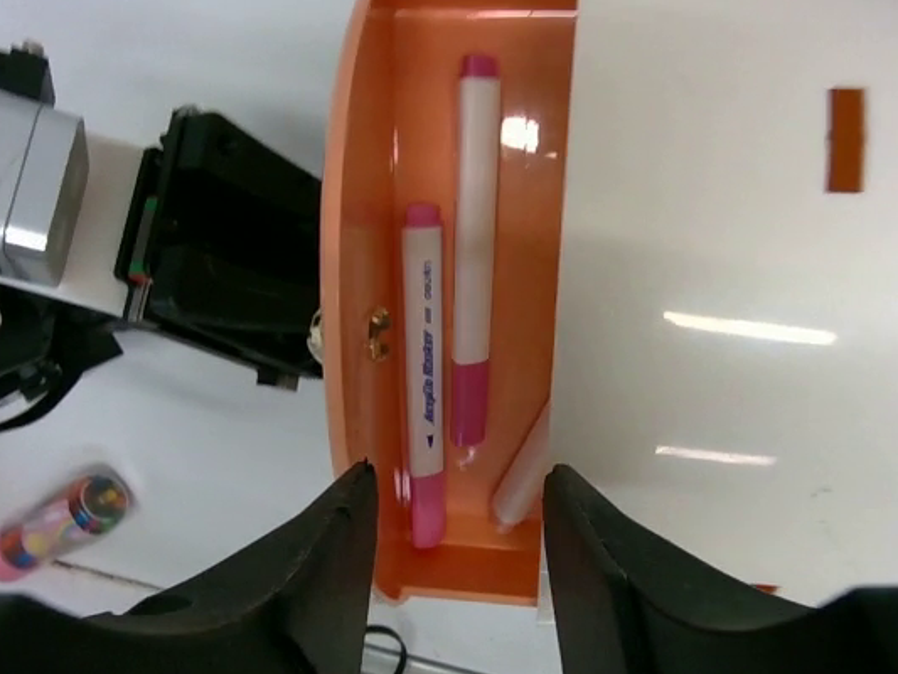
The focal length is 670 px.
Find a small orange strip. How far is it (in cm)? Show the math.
Location: (848, 101)
Endpoints: (845, 193), (848, 88)
Apparent size = √((848 − 845)² + (193 − 88)²) = 105 px
True size ≈ 2.1 cm
Distance = focal length × true size ÷ apparent size = 670 × 2.1 ÷ 105 = 13.4 cm
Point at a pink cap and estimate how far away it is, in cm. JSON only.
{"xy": [428, 489], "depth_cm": 22.3}
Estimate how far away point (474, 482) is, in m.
0.230
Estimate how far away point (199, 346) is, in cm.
25.6
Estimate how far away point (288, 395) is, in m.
0.446
